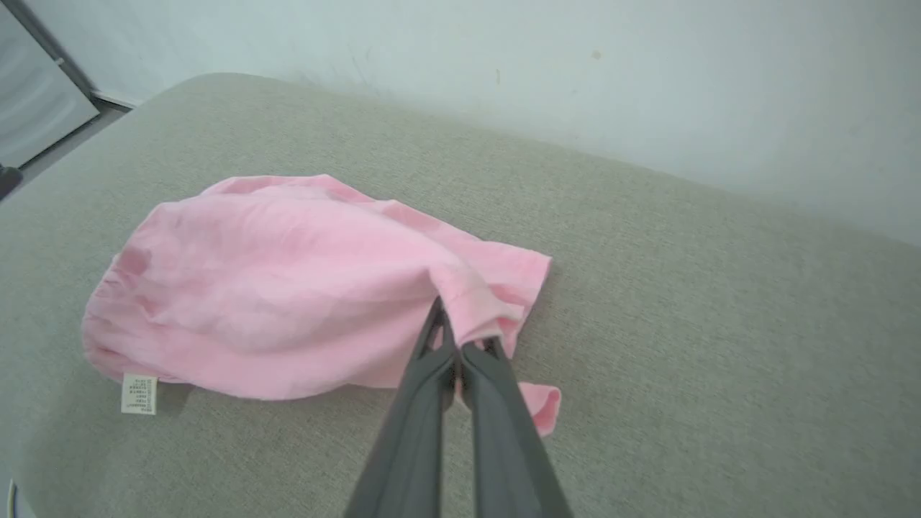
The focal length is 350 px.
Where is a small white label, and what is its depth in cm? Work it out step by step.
Location: (139, 385)
Edge pixels: (138, 414), (140, 375)
Apparent span = sqrt((140 - 138)**2 + (414 - 375)**2) = 39 px
Physical span ~ 2.6 cm
Depth = focal length * physical span / apparent span = 350 * 2.6 / 39 = 23.3 cm
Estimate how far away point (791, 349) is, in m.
0.205
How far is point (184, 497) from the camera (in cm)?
20.4
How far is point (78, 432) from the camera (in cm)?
24.0
